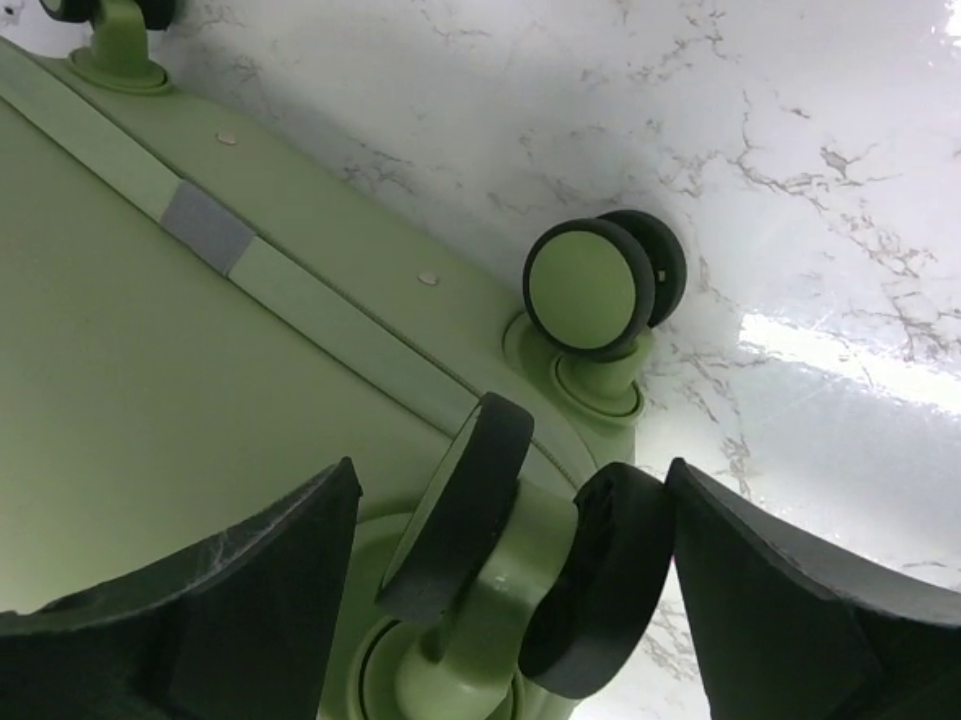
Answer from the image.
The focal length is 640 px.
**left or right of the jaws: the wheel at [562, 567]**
right

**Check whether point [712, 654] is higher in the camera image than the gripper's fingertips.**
no

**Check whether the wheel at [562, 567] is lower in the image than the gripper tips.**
yes

